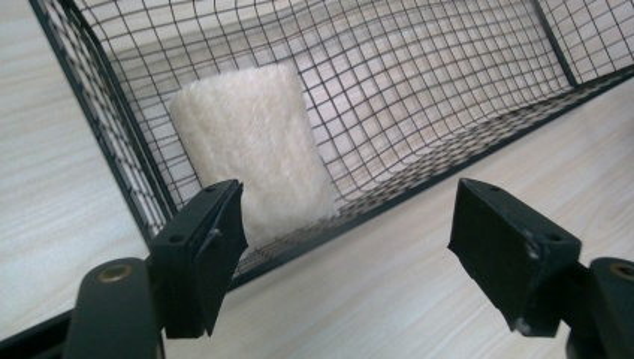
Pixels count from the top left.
Question: Less than 65 millimetres between the lens and the point at column 283, row 237? (yes/no)
Answer: No

Question: in the picture how much farther away the point at column 245, row 169 is than the point at column 527, row 226
Answer: 68 millimetres

Question: How far away does the point at column 302, row 250 sit from the point where this was shot?
Answer: 119 millimetres

Question: Estimate how far from the lens the point at column 376, row 310 is.
Answer: 213 millimetres

Question: Is the camera closer to the point at column 610, row 244 than to the point at column 234, row 59? (yes/no)
Answer: No

Question: Estimate the true distance between the point at column 376, row 310 and the point at column 302, row 250.
Answer: 120 millimetres

